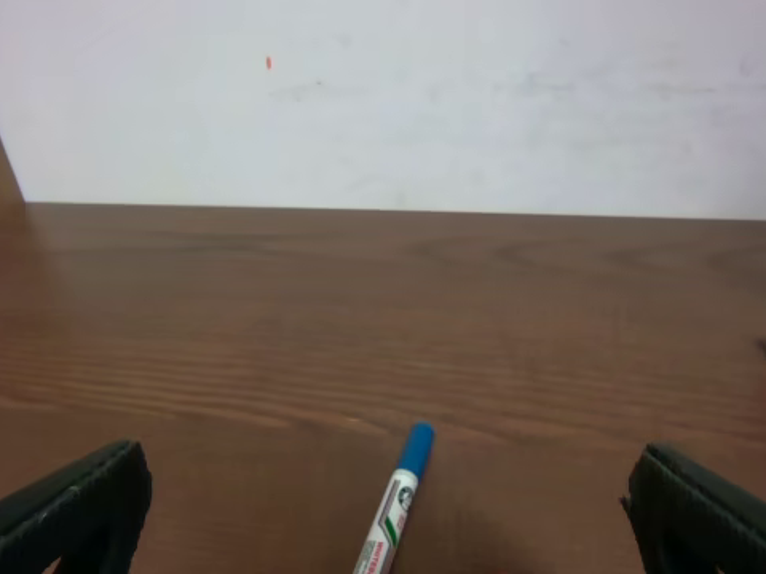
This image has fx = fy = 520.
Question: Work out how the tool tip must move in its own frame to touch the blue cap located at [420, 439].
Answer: 21 mm right; 142 mm down; 163 mm forward

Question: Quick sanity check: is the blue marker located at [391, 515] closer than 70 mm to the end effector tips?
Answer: nope

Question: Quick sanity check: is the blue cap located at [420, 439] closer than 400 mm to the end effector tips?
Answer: yep

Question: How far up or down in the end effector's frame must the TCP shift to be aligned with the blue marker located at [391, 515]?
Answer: 143 mm down

